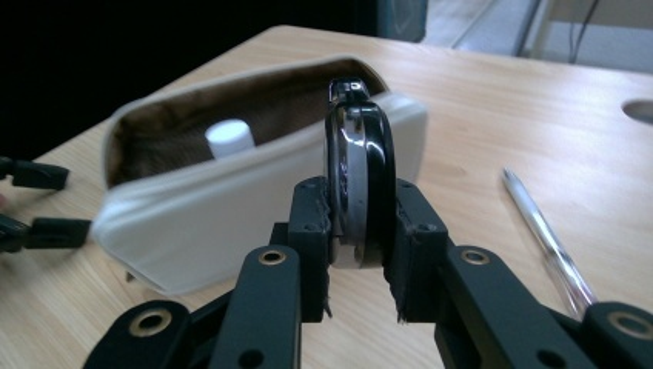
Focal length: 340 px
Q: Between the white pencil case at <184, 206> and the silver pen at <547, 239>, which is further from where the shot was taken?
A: The silver pen is deeper.
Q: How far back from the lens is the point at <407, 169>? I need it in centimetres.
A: 23.9 centimetres from the camera.
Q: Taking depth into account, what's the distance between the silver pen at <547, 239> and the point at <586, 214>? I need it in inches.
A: Just about 1.8 inches.
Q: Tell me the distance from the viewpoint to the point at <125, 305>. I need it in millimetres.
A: 234 millimetres.
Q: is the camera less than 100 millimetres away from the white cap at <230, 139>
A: no
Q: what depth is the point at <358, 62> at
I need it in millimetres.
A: Maybe 234 millimetres.
